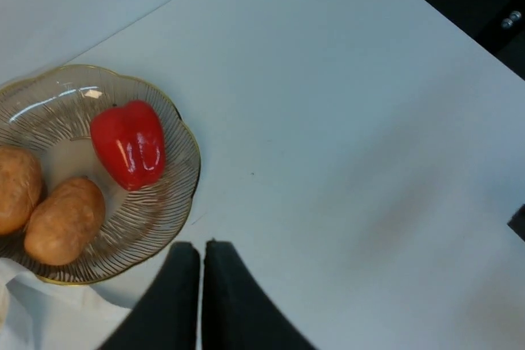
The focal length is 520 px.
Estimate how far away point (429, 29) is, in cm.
75.5
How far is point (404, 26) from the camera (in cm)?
75.1
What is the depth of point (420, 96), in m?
0.693
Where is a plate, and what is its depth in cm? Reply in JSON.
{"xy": [38, 113], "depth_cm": 56.4}
